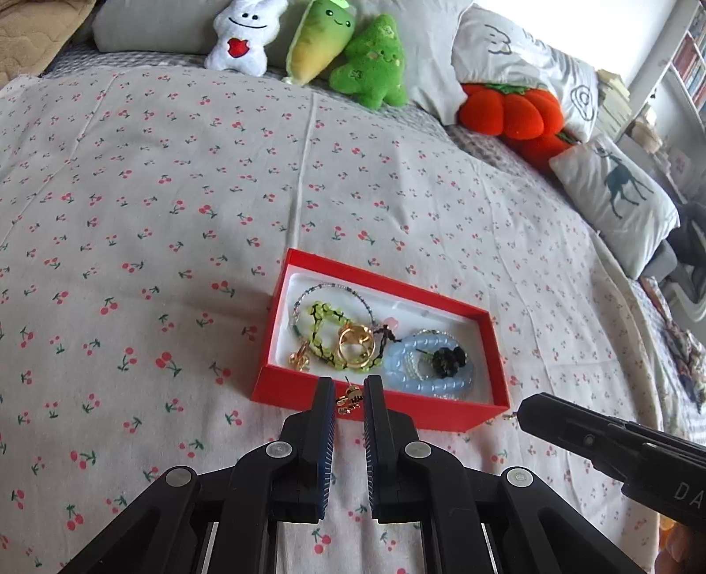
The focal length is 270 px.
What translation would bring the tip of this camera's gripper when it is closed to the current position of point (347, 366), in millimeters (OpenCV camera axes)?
(-4, 10, 74)

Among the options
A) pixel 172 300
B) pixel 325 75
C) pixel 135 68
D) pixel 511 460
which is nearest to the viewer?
pixel 172 300

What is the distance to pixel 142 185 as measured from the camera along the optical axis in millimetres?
259

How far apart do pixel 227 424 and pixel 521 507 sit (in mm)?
178

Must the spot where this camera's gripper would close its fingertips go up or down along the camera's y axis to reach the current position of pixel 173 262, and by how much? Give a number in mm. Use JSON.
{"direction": "up", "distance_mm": 62}

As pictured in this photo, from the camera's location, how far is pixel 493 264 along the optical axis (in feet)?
1.367

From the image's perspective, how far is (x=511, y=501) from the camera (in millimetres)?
57

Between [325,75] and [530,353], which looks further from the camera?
[325,75]

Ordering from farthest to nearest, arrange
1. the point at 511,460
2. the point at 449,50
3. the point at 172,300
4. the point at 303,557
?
1. the point at 449,50
2. the point at 511,460
3. the point at 172,300
4. the point at 303,557

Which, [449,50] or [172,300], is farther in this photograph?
[449,50]

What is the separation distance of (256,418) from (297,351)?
5.4 cm

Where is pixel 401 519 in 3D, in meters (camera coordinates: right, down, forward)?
(0.012, 0.056, 0.067)

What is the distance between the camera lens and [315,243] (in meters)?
0.302

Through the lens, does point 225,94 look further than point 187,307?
Yes

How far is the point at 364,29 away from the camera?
0.493 metres

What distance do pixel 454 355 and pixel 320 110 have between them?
371mm

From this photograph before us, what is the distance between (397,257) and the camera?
329 millimetres

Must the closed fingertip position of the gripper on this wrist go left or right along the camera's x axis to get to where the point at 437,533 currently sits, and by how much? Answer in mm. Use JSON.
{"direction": "right", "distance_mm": 17}

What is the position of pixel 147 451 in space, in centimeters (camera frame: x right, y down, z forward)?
(-12.4, 9.3, 15.0)

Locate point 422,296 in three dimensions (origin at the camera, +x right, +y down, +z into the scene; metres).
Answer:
(0.056, 0.000, 0.256)

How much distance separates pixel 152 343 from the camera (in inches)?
7.41

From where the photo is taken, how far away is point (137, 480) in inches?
5.40

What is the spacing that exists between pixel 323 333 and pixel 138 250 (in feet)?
0.561

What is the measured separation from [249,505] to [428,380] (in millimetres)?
181

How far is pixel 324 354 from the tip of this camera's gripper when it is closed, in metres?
0.073

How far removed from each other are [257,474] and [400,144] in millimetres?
459

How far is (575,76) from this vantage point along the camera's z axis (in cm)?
75.1
